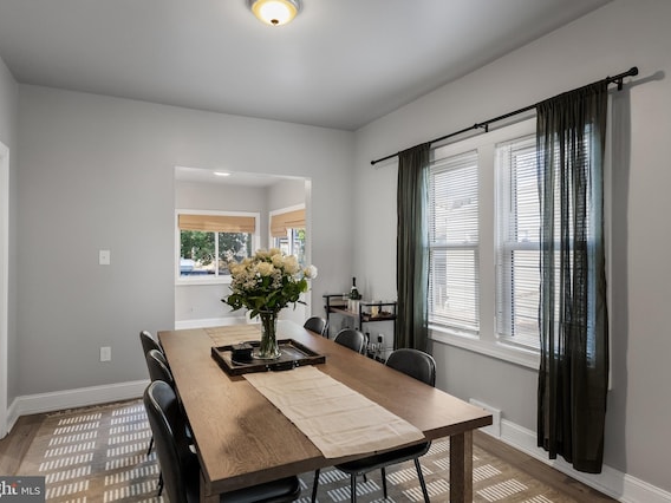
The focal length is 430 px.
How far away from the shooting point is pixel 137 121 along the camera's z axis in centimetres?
393

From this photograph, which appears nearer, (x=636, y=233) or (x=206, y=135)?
(x=636, y=233)

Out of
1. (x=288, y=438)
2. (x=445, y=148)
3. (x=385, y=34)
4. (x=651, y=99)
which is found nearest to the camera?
(x=288, y=438)

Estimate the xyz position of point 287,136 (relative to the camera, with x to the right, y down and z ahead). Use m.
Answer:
(-0.51, -1.22, 4.55)

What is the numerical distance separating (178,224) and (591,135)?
6383 millimetres

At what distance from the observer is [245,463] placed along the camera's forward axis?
3.93 feet

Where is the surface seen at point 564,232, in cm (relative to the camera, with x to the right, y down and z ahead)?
(131, -11, 243)

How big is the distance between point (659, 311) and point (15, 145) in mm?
4533

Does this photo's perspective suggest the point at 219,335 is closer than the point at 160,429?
No

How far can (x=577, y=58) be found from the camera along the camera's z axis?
8.18ft

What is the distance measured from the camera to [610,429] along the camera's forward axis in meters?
2.30

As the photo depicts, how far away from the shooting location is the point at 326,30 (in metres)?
2.62

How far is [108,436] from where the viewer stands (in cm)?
308

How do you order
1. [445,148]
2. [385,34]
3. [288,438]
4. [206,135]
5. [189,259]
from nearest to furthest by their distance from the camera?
[288,438] → [385,34] → [445,148] → [206,135] → [189,259]

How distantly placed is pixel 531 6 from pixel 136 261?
3594 mm

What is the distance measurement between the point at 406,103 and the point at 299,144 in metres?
1.27

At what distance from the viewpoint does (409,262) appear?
3685 millimetres

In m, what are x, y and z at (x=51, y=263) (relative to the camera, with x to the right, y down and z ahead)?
(-2.38, 0.10, 3.63)

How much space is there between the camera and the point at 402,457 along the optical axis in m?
1.85

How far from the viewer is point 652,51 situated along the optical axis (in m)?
2.14

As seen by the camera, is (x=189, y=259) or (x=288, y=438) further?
(x=189, y=259)

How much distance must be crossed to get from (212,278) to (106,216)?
12.8ft

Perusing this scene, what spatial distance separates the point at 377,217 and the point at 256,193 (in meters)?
4.00
